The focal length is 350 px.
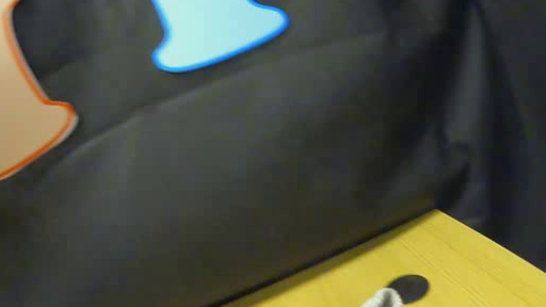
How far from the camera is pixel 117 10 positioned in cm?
36.7

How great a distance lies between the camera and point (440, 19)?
0.46 metres

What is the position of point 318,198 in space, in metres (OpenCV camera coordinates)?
(0.056, 0.063, 0.421)

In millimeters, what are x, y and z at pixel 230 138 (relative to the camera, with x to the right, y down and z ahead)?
(-47, -21, 390)

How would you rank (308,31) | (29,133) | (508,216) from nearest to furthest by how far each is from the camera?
(29,133)
(308,31)
(508,216)

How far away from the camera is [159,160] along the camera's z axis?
1.227 feet

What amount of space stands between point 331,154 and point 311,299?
205 millimetres

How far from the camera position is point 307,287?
0.41 metres

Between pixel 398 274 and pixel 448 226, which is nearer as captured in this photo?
pixel 398 274

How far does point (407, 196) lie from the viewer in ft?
1.50

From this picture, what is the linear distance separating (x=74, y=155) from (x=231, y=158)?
0.612ft

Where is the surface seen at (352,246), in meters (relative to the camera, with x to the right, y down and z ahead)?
(0.115, 0.150, 0.467)

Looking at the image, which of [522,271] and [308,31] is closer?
[522,271]

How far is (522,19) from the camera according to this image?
43.4cm

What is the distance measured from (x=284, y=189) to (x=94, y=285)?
277 millimetres

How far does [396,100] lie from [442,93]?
9.4cm

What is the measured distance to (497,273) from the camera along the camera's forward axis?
0.30 m

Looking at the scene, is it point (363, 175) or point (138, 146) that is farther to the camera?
point (363, 175)

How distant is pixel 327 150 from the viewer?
1.370 feet

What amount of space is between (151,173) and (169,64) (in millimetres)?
144

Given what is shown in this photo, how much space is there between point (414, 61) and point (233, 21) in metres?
0.25

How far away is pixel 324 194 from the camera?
0.42m

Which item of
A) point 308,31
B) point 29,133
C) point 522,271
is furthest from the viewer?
point 308,31
